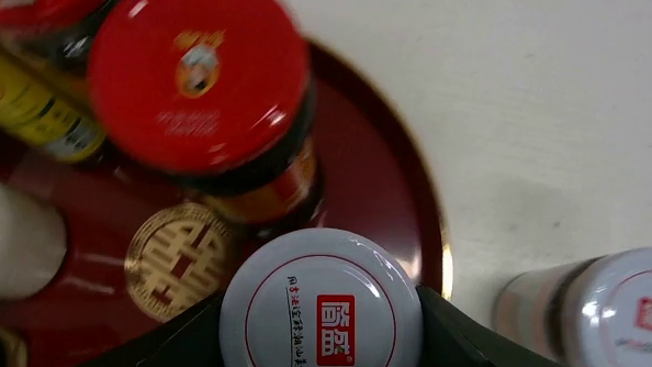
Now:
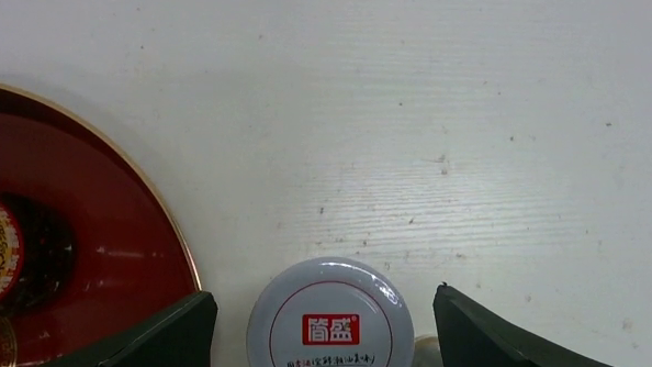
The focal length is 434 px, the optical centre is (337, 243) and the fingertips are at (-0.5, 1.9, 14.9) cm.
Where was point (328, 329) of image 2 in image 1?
out of view
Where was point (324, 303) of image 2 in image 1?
out of view
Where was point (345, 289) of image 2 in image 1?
out of view
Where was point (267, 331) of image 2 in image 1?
[601, 302]
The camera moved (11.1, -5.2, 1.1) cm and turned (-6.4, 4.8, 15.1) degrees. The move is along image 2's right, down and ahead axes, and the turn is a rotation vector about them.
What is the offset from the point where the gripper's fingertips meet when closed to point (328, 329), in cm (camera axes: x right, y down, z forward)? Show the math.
Same point in image 1: out of view, so can't triangulate
Depth by eye ≈ 15.6 cm
Right of the camera = (x − centre x) × depth ÷ focal length = (328 − 337) × 15.6 ÷ 434 = -0.3 cm
Down from the camera = (y − centre y) × depth ÷ focal length = (329 − 243) × 15.6 ÷ 434 = 3.1 cm
From the fingertips = (right, down, depth) − fingertips = (-0.3, 3.1, 15.6) − (-0.5, 1.9, 14.9) = (0.2, 1.2, 0.7) cm
Would closing now pinch that exact spot? maybe
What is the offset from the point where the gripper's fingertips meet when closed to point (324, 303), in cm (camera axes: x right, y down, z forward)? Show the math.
Same point in image 1: out of view, so can't triangulate
Depth by eye ≈ 15.7 cm
Right of the camera = (x − centre x) × depth ÷ focal length = (324 − 337) × 15.7 ÷ 434 = -0.5 cm
Down from the camera = (y − centre y) × depth ÷ focal length = (303 − 243) × 15.7 ÷ 434 = 2.2 cm
From the fingertips = (right, down, depth) − fingertips = (-0.5, 2.2, 15.7) − (-0.5, 1.9, 14.9) = (0.0, 0.3, 0.8) cm
Would closing now pinch that exact spot? yes
